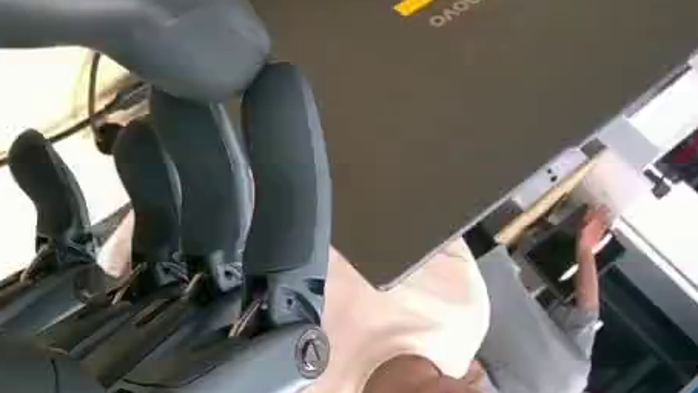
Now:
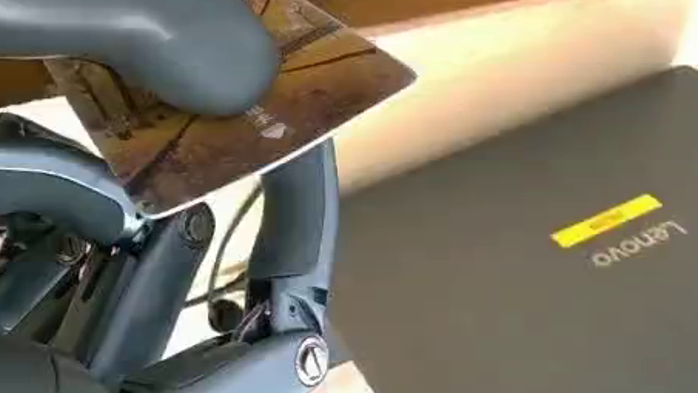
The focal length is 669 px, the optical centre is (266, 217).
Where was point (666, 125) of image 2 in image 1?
out of view
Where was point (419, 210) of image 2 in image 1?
[275, 2]
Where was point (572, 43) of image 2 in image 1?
out of view
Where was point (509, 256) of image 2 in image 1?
[358, 30]
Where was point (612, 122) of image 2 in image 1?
out of view
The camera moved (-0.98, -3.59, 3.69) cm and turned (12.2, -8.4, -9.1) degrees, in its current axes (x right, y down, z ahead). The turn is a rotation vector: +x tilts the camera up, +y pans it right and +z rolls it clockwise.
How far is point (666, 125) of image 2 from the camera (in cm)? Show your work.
In image 1: out of view, so can't triangulate
Depth: about 46.1 cm
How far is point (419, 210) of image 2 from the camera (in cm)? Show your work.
In image 1: (275, 2)
Lens distortion: small
Corrected for the turn = (275, 2) rotated by (-12.2, 8.4, 9.1) degrees = (393, 160)
Disparity in y = 160 - 210 = -50 px
Pixels from centre = 160 - 217 = -57 px
Depth = (focal length * move down - pixels from centre * move ahead) / disparity = (669 * (-3.59) - (-57) * 3.69) / (-50) = (-2401.71 - (-210.33)) / (-50) = -2191.38 / (-50) = 43.8 cm
